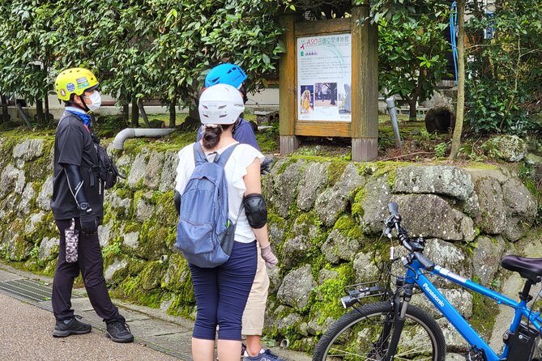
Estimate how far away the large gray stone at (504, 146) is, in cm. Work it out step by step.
Endpoints: (480, 148), (527, 148)
Real size: about 38.7 cm
Size in the image = 527 - 480 = 47 px
Focal length: about 730 px
Distance from the camera = focal length * real size / size in the image = 730 * 38.7 / 47 = 601.1 cm
